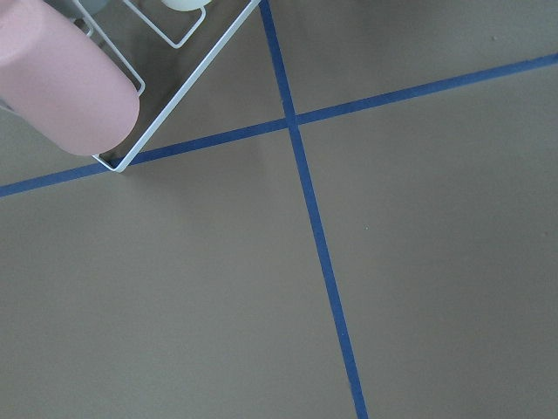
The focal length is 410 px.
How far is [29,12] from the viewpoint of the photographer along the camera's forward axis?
0.232 meters

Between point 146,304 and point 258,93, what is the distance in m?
0.230

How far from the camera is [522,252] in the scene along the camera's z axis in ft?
1.258

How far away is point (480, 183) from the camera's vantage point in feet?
1.268

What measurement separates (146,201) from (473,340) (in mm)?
339

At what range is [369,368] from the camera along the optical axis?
384 millimetres

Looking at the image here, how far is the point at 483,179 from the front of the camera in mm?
386

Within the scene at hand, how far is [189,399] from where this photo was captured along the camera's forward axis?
38.7 cm

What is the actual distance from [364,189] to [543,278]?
188mm

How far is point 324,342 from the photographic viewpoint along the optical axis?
386 millimetres

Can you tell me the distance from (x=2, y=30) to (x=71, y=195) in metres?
0.191

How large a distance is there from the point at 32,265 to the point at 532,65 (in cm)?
52.0

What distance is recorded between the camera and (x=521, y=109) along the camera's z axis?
0.387 meters

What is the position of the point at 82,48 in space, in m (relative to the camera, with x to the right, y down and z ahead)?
(-0.129, -0.107, 0.265)

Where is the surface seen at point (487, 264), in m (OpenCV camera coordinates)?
(0.198, 0.049, 0.384)

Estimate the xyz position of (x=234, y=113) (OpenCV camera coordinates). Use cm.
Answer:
(-4.4, -9.6, 39.4)

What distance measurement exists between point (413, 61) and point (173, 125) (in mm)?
241

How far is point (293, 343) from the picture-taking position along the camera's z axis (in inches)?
15.21
